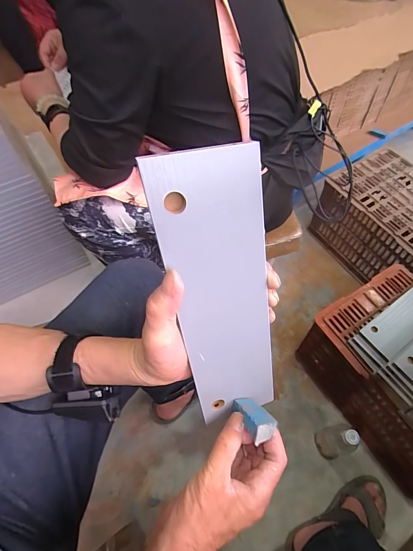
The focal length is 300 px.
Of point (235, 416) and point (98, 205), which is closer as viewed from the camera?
point (235, 416)

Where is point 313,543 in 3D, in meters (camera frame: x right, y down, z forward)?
(0.207, 0.517, 0.502)

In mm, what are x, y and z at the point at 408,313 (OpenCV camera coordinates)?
(441, 87, 580)

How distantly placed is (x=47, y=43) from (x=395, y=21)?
2.891ft

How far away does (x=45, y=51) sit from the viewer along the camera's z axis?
71.6cm

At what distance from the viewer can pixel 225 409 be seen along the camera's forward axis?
30.8cm

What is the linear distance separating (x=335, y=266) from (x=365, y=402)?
1.524 ft

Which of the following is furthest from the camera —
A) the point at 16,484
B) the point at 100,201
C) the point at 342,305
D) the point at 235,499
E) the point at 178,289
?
the point at 342,305

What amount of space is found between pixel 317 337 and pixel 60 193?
610 mm

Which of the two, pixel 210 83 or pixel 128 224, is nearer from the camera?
pixel 210 83

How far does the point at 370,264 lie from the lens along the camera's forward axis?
887mm

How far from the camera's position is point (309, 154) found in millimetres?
586

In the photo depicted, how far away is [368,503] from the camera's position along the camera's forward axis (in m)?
0.59

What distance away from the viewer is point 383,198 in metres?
0.81

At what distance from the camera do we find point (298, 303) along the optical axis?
0.92m

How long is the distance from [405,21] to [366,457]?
1189mm

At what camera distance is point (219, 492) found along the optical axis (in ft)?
0.81

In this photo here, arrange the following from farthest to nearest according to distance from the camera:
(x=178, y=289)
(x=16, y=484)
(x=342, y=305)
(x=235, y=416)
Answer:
1. (x=342, y=305)
2. (x=16, y=484)
3. (x=235, y=416)
4. (x=178, y=289)

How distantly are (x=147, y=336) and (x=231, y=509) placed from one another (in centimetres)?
17.2

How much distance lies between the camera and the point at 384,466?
65.5 centimetres

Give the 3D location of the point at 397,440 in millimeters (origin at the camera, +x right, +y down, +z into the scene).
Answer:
(471, 409, 636)

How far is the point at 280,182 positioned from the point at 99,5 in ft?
1.22

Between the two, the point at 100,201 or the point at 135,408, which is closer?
the point at 100,201
